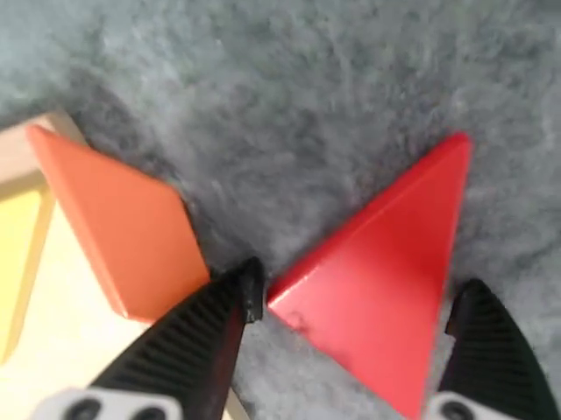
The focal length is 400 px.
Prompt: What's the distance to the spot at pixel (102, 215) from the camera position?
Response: The spot at pixel (102, 215) sits about 9.3 centimeters away.

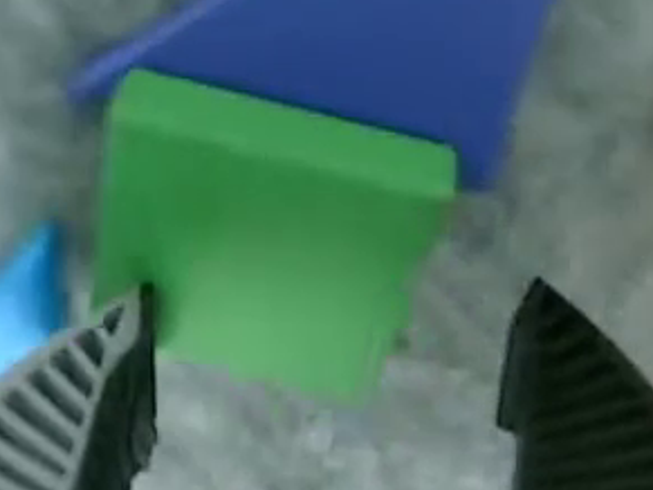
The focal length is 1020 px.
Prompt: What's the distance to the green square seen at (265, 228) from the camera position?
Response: The green square seen at (265, 228) sits about 11.2 centimeters away.

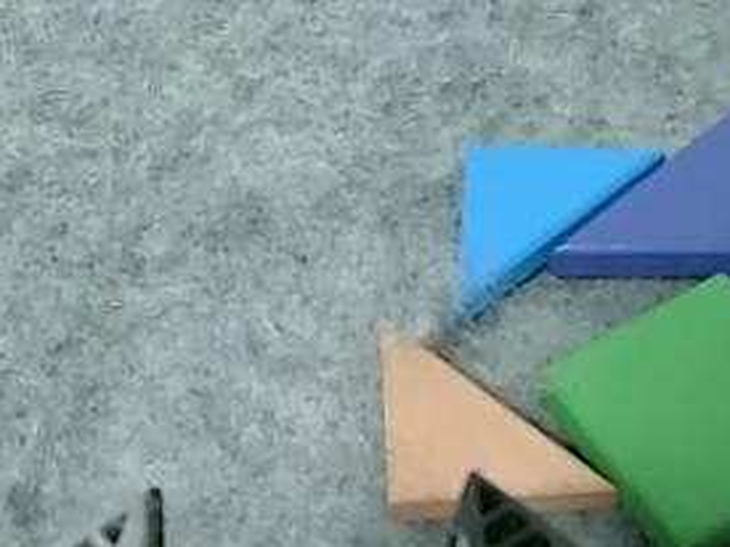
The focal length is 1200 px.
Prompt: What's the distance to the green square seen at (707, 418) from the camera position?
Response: The green square seen at (707, 418) sits about 17.4 centimeters away.

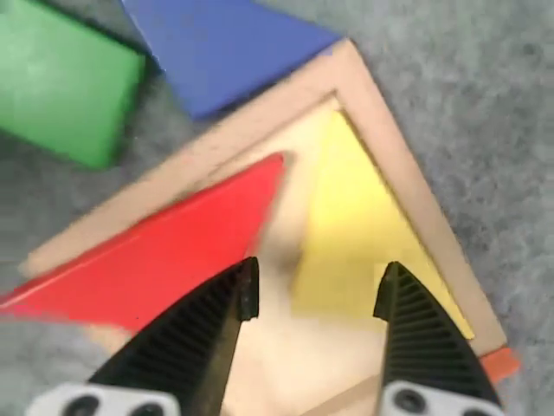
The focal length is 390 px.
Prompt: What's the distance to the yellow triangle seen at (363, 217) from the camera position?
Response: The yellow triangle seen at (363, 217) sits about 13.4 centimeters away.

